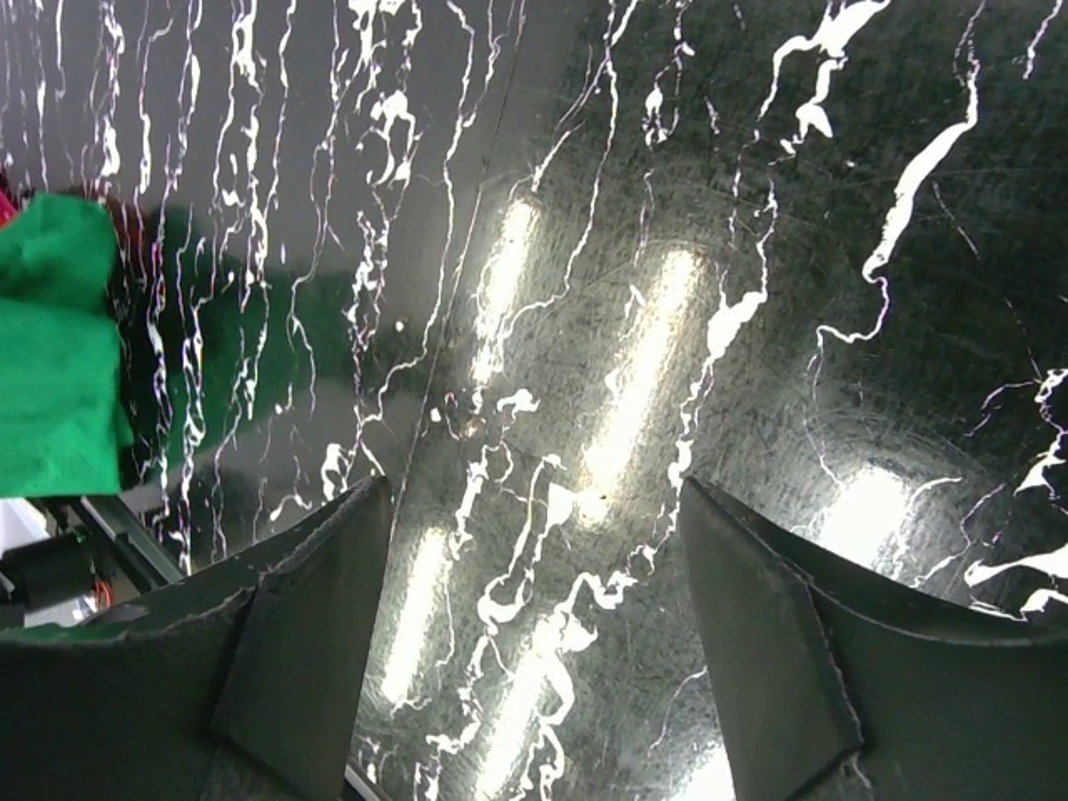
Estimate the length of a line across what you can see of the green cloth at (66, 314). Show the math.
Real size: about 23.0 cm
Edges: (66, 196), (66, 493)
Size in the image = 493 - 196 = 297 px
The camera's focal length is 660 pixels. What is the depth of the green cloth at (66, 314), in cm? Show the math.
Distance from the camera = focal length * real size / size in the image = 660 * 23.0 / 297 = 51.1 cm
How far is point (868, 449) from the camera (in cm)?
21.3
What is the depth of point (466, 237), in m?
0.296
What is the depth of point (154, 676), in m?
0.058
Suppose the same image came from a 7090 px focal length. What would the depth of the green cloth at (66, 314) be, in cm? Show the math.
Distance from the camera = focal length * real size / size in the image = 7090 * 23.0 / 297 = 549.1 cm
